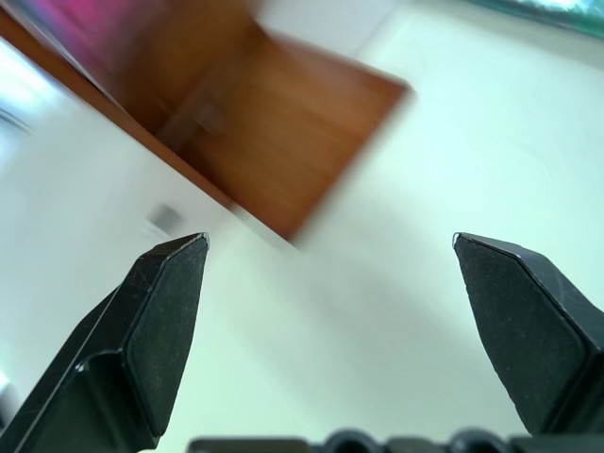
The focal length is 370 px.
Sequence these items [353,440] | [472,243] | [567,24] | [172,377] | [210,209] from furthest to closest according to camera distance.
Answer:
[210,209] > [567,24] > [472,243] > [172,377] > [353,440]

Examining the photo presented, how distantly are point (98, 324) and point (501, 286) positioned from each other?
80 millimetres

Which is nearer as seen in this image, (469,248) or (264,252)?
(469,248)

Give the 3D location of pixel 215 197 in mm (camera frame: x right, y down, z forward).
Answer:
(-71, -25, 304)

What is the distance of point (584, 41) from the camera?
0.26 metres

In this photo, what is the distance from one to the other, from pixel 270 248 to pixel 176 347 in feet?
0.77

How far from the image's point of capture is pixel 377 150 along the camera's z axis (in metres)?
0.30

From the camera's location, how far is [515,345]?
75 millimetres

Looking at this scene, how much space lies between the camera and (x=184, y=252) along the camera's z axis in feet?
0.28

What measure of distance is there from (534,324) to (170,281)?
71mm

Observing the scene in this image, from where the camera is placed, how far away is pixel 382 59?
33.2 cm

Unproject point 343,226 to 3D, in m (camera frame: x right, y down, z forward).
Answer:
(0.033, -0.001, 0.294)

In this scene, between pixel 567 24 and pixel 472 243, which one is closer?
pixel 472 243

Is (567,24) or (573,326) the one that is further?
(567,24)

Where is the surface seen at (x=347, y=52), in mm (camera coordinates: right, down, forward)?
(43, -166, 350)

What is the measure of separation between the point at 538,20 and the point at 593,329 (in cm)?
30.9

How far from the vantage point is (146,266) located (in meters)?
0.07

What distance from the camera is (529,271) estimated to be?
0.07m

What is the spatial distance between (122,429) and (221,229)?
0.28 meters

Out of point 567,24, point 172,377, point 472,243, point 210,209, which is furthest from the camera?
point 210,209

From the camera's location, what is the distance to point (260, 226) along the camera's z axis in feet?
1.06

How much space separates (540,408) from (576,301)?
21 mm

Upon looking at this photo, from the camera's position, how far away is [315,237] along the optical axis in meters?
0.30
